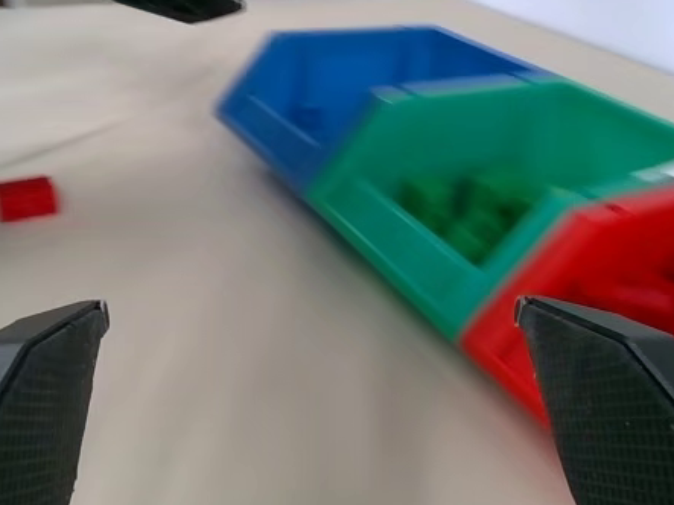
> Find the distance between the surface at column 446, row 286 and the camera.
I'd estimate 262mm.
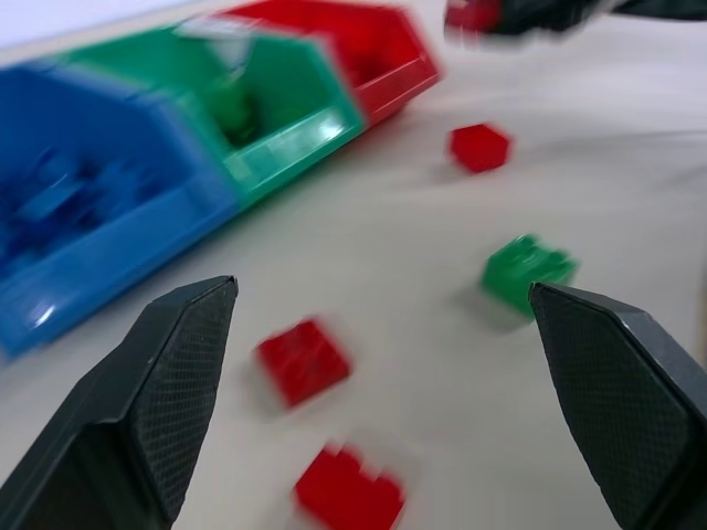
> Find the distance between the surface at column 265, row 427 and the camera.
I'd estimate 174mm.
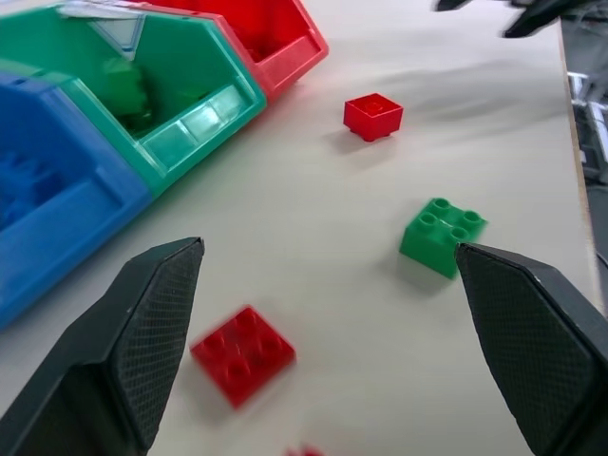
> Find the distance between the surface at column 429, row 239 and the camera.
I'd estimate 186mm.
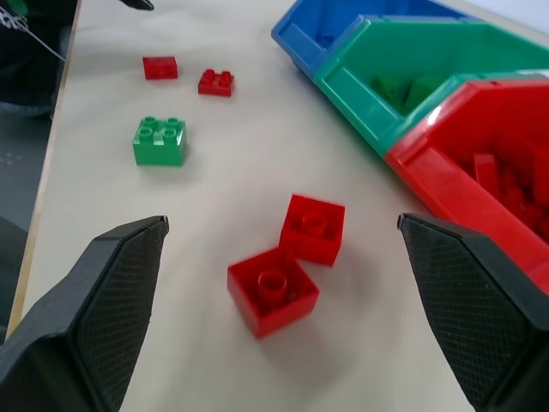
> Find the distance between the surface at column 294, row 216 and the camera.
I'd estimate 192mm.
